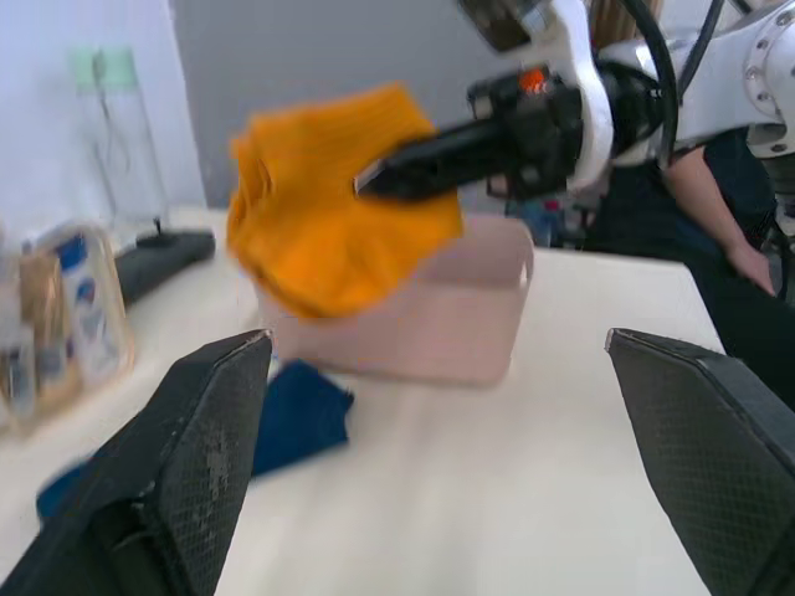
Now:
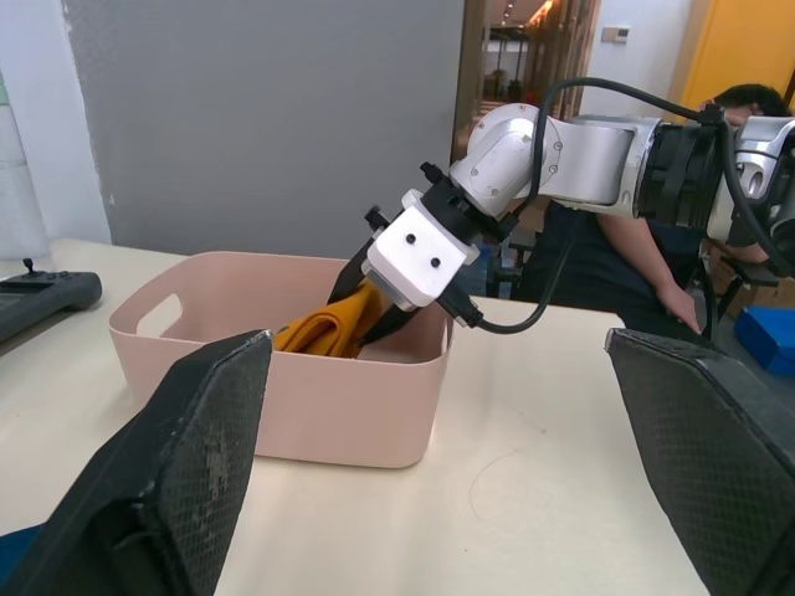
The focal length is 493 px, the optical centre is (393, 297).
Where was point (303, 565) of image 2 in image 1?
[409, 452]
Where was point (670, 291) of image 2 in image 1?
[741, 251]
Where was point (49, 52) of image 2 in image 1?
[157, 38]
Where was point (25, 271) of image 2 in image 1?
[154, 230]
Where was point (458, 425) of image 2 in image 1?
[531, 356]
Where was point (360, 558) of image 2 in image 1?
[454, 449]
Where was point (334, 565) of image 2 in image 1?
[434, 453]
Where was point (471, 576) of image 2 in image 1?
[546, 466]
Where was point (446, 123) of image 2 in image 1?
hidden
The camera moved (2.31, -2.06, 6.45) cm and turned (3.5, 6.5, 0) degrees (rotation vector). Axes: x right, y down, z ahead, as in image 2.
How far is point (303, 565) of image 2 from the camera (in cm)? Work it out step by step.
In image 1: (409, 452)
Lens distortion: small
Without the rotation = (409, 452) rotated by (-3.5, -6.5, 0) degrees = (353, 486)
Disparity in y = 486 - 565 = -79 px
Pixels from centre = 486 - 297 = 189 px
Depth = (focal length · move down - pixels from centre · move ahead) / disparity = (493 · (-2.06) - 189 · 6.45) / (-79) = (-1015.58 - 1219.05) / (-79) = -2234.63 / (-79) = 28.3 cm
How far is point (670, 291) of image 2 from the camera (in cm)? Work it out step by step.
In image 1: (741, 251)
Lens distortion: too large to triangulate
Depth ≈ 110.3 cm
